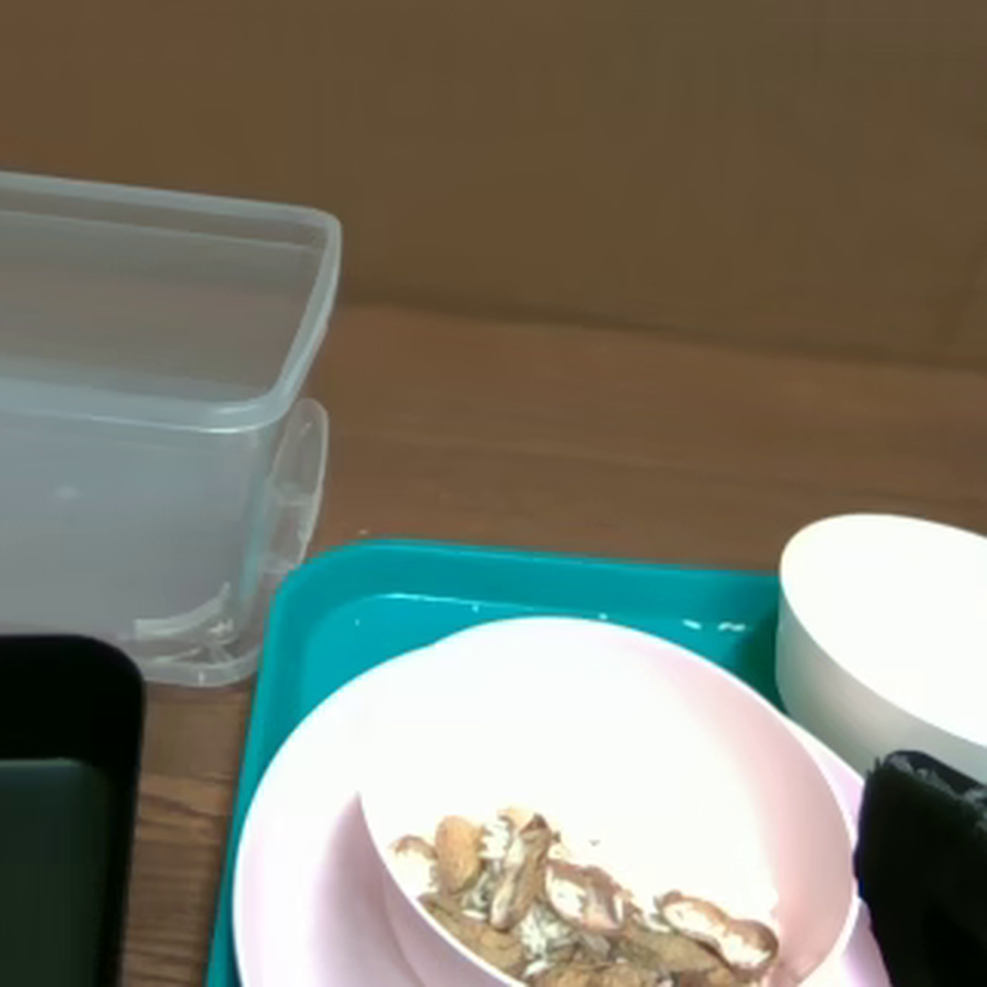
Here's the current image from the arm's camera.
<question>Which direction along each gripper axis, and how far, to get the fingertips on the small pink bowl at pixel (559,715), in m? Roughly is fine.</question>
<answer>right by 0.05 metres, down by 0.14 metres and forward by 0.17 metres</answer>
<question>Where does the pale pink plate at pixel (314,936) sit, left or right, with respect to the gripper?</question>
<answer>left</answer>
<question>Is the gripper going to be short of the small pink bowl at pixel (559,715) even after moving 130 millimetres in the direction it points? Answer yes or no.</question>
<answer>yes</answer>
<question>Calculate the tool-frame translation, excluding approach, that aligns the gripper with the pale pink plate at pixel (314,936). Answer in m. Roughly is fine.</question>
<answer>left by 0.02 metres and down by 0.14 metres</answer>
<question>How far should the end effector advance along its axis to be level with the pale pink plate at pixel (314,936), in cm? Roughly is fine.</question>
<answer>9 centimetres</answer>
